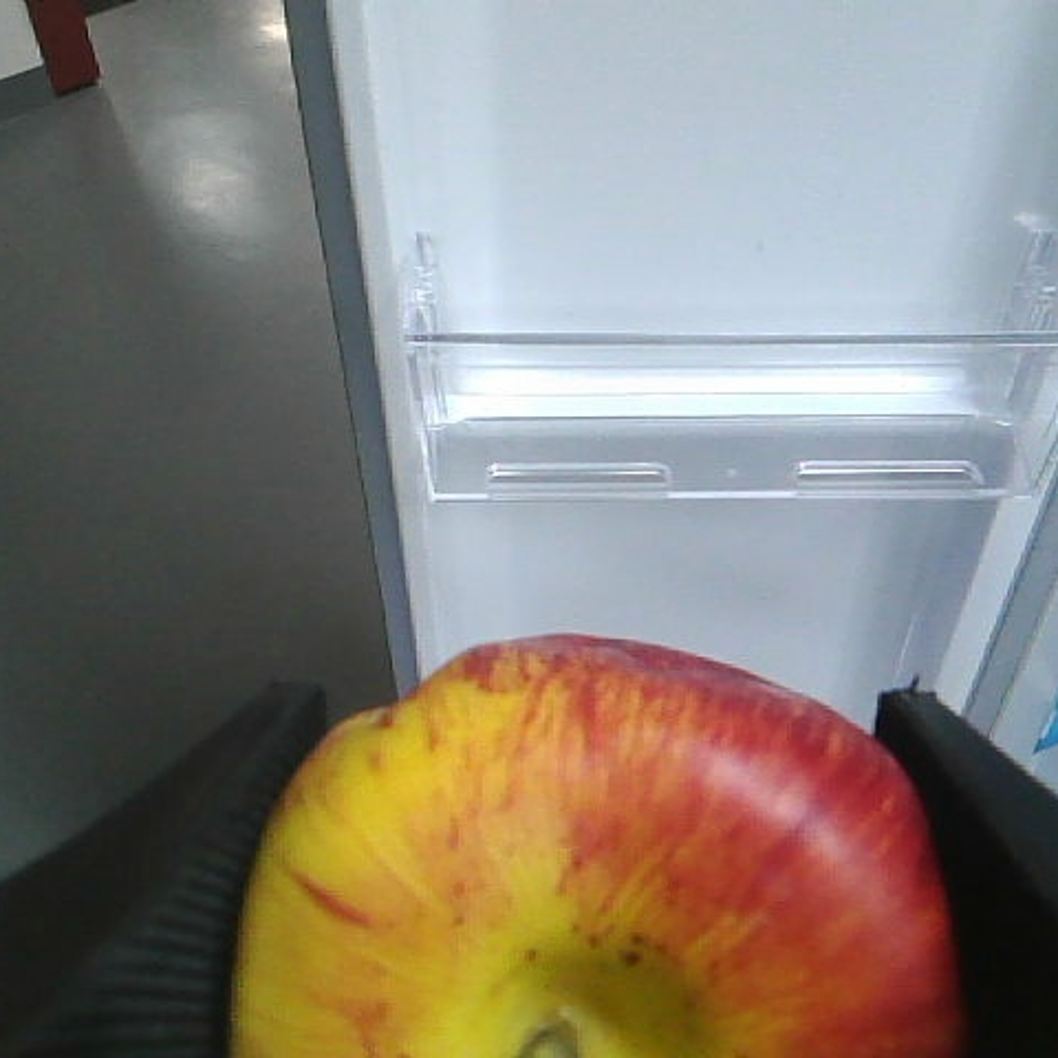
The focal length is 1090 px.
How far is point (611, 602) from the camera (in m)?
0.630
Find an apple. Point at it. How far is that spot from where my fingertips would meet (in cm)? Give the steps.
Where the fingertips would meet: pixel (608, 772), depth ≈ 12.0 cm
Apple: pixel (596, 847), depth ≈ 9.1 cm
Ahead = object depth − fingertip depth = 9.1 − 12.0 = -2.9 cm
Right of the fingertips ≈ -0.1 cm
Down from the fingertips ≈ -0.1 cm
Total distance = √(ahead² + right² + down²) = √((-2.9)² + (-0.1)² + (-0.1)²) = 2.9 cm
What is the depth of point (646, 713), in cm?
11.5
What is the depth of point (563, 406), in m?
0.513
